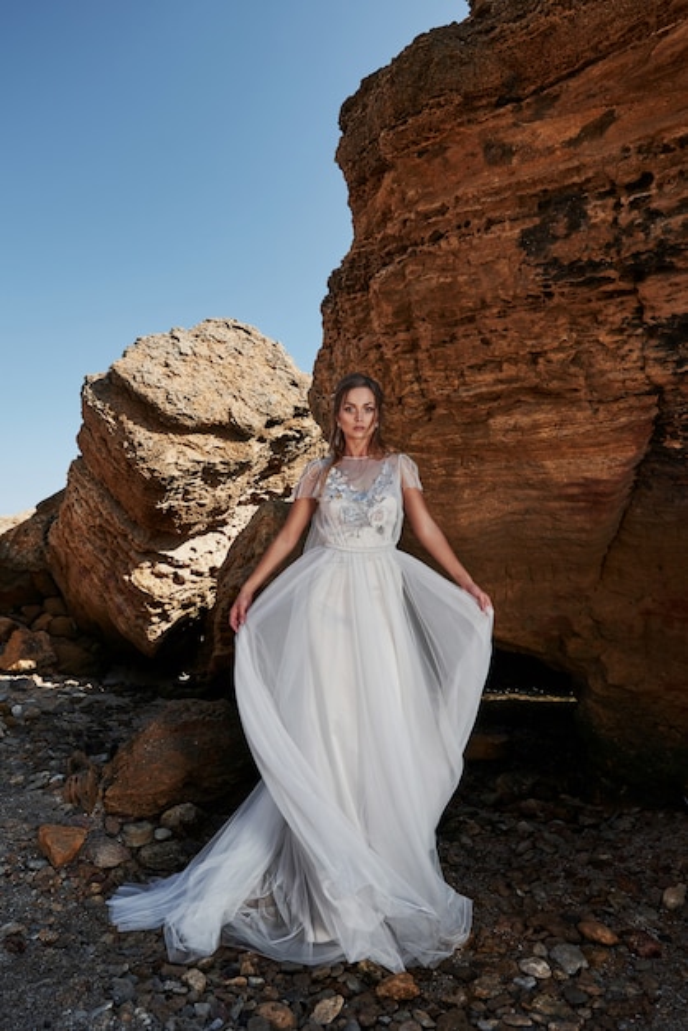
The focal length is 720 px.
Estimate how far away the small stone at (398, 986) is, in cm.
314.5
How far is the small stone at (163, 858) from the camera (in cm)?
441.0
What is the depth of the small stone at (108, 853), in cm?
436.3
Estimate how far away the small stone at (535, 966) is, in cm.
327.0
